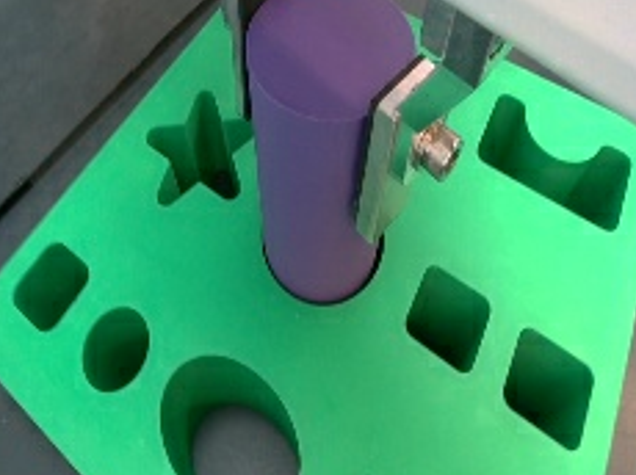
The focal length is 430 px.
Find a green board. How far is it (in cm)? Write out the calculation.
Pixel: (109, 269)
Edge pixels: (3, 269), (624, 365)
Size in the image = sqrt((624 - 3)^2 + (365 - 269)^2) = 628 px
Real size ≈ 25.1 cm
Depth = focal length * real size / size in the image = 430 * 25.1 / 628 = 17.2 cm
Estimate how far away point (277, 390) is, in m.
0.160
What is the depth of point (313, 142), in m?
0.121
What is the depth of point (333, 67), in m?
0.125
